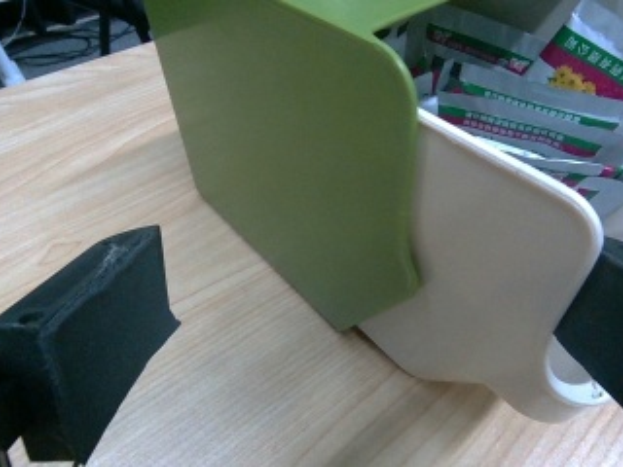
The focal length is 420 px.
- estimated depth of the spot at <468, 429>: 15.8cm.
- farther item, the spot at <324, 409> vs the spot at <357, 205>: The spot at <324, 409>.
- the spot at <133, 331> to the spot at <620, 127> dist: 17.2cm.
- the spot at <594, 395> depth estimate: 9.7cm.
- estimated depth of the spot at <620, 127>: 15.0cm.
